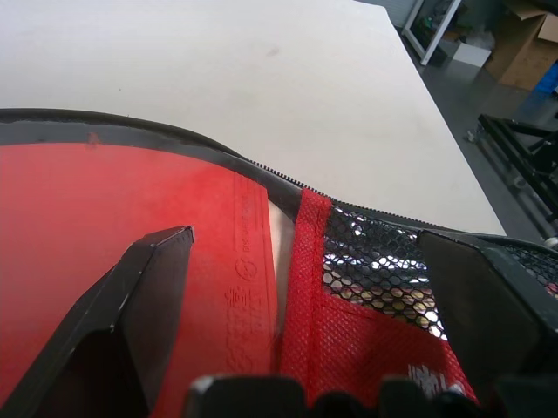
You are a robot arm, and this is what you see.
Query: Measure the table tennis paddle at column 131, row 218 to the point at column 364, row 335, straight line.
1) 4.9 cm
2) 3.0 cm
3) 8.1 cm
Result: 3
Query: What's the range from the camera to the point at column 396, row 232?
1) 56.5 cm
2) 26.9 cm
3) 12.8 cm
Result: 3
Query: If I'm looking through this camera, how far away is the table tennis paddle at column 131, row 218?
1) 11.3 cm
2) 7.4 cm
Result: 1
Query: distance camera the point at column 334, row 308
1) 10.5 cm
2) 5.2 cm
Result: 1
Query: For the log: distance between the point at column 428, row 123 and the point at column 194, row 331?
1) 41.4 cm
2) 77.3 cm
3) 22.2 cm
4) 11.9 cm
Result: 3
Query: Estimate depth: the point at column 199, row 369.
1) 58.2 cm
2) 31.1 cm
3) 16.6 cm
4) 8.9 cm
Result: 4
